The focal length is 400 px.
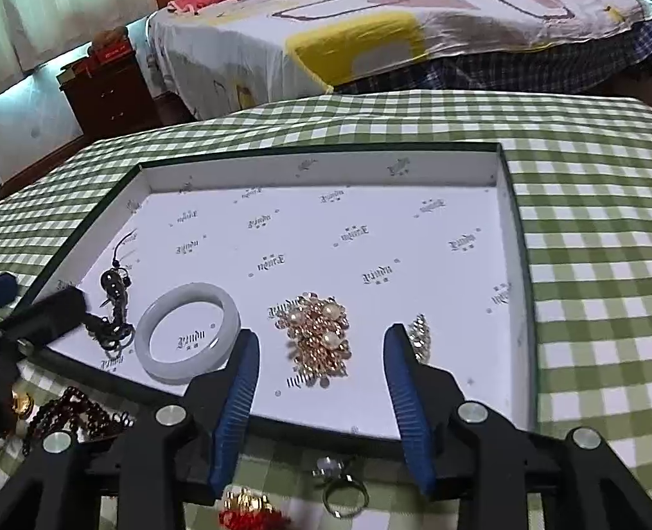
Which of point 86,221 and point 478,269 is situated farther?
point 86,221

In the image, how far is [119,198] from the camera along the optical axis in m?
0.33

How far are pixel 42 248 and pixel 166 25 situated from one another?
1.50m

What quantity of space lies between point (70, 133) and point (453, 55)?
2.43 m

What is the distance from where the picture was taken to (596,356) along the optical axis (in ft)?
0.54

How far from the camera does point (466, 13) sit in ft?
1.79

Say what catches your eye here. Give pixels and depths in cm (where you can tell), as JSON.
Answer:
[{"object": "red-gold charm", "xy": [252, 512], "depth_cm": 14.0}, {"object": "pale jade bangle", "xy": [187, 331]}, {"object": "dark corded pendant", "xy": [119, 304], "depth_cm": 24.6}, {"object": "dark red bead string", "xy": [75, 413]}, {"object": "shallow white box tray", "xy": [515, 251], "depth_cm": 19.8}, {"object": "ring", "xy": [342, 493]}]

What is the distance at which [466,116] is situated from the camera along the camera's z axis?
40.1cm

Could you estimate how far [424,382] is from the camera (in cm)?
9.2

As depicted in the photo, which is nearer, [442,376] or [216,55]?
[442,376]

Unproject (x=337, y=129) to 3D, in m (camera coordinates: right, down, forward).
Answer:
(0.011, -0.128, 0.358)

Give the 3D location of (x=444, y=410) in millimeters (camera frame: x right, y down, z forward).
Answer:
(27, 33, 82)

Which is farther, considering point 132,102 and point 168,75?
point 132,102

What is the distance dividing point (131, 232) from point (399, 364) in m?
0.30

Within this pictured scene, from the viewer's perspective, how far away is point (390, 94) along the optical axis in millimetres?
476

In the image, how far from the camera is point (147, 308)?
9.94 inches

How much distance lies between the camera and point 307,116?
0.45 m

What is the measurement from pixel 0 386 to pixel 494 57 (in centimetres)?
77.8
